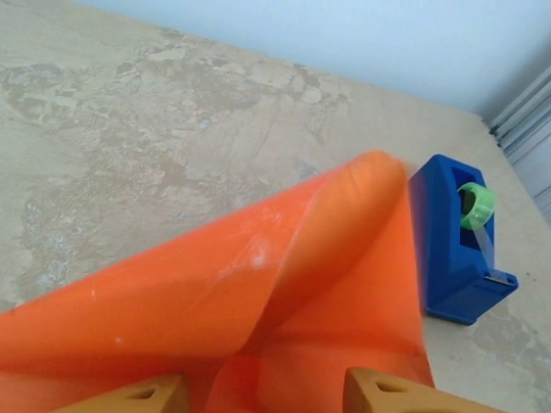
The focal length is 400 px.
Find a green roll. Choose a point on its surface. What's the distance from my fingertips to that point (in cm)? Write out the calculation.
Where the fingertips would meet: pixel (263, 388), depth ≈ 9.4 cm
Green roll: pixel (478, 199), depth ≈ 35.8 cm
Forward = object depth - fingertip depth = 35.8 - 9.4 = 26.4 cm
Right of the fingertips ≈ 19.8 cm
Down from the fingertips ≈ -7.3 cm
Distance = √(forward² + right² + down²) = √(26.4² + 19.8² + (-7.3)²) = 33.8 cm
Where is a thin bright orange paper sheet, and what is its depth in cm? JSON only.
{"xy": [226, 327], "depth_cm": 7.4}
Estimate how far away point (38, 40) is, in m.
0.37
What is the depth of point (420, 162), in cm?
50.7
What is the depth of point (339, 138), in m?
0.47
